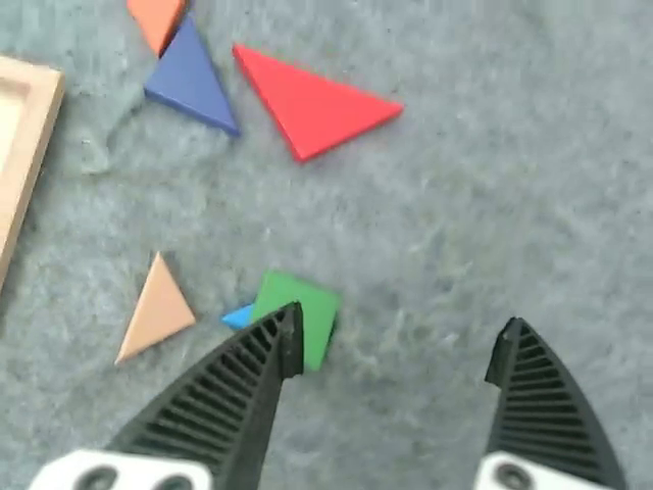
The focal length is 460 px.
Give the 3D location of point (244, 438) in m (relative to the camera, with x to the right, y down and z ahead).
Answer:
(-0.016, 0.034, 0.082)

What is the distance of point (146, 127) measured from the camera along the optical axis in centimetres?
21.7

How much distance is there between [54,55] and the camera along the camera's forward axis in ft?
0.701

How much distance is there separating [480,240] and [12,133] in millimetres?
230

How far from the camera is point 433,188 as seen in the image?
254 millimetres

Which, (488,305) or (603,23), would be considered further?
(603,23)

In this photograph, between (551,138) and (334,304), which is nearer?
(334,304)

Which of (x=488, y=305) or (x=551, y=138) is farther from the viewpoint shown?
(x=551, y=138)

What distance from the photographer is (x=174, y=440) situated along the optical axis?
0.258 feet

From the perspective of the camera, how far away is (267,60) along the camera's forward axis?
23.6 cm

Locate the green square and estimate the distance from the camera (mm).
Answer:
[316,304], 203 mm

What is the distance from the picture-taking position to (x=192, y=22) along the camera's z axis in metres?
0.229

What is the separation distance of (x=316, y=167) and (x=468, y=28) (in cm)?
14.5

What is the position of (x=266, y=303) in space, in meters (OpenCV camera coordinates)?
(-0.030, 0.025, 0.197)

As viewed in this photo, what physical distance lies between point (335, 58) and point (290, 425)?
192 millimetres

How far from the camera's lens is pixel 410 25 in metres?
0.279

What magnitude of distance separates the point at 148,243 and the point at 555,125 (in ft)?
0.821

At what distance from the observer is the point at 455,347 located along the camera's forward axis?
23.5 cm
